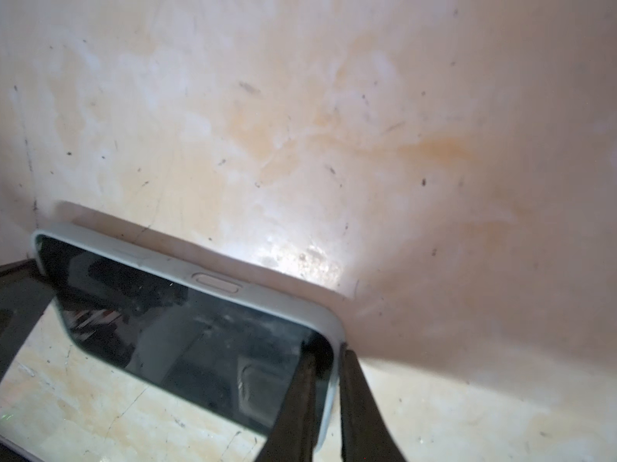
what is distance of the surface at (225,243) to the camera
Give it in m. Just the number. 0.103
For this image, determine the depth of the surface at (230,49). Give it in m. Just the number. 0.075
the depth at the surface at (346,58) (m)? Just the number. 0.066
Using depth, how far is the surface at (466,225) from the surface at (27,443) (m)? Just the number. 0.457
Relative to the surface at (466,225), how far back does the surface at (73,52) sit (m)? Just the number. 0.026
